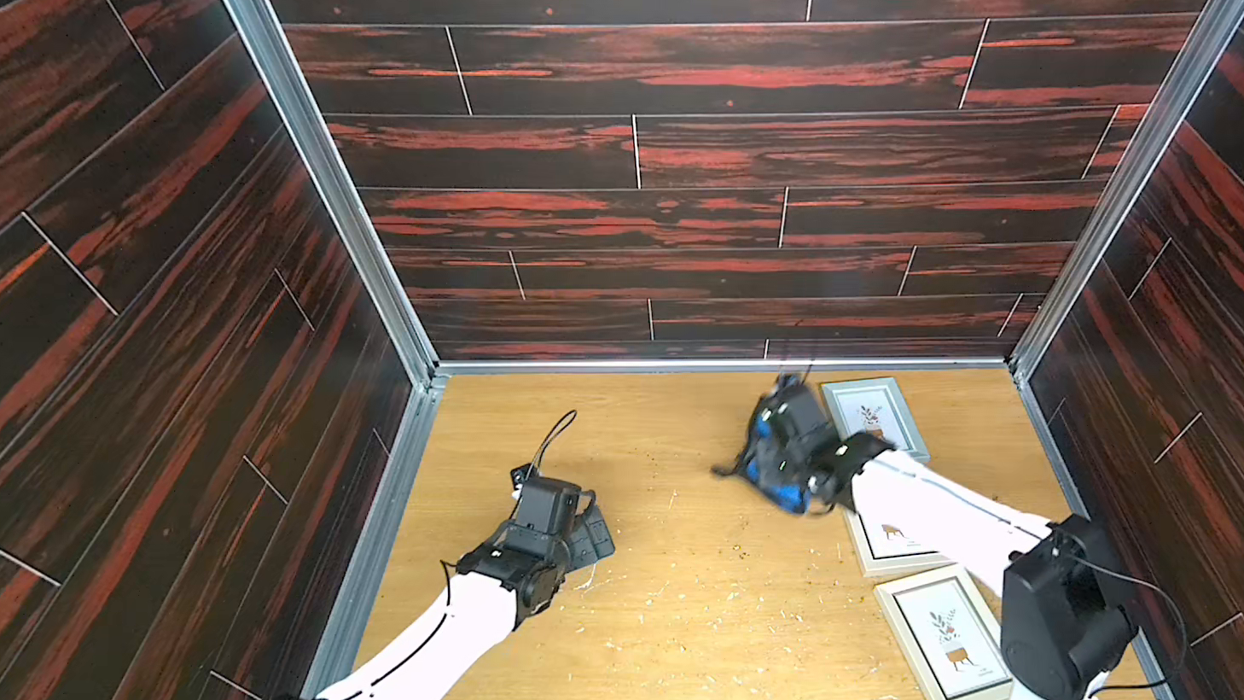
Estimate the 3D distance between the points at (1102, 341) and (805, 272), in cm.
49.2
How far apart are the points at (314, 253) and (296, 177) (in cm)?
10.5
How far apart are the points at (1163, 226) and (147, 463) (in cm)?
128.8
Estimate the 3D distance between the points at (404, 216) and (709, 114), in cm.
51.6
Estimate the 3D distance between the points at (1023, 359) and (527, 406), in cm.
96.7
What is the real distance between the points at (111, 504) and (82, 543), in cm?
4.3
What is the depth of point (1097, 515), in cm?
105.8
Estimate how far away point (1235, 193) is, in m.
0.766
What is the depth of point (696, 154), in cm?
91.6
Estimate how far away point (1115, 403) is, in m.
0.987
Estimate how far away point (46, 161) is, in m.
0.539
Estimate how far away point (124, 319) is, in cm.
60.8
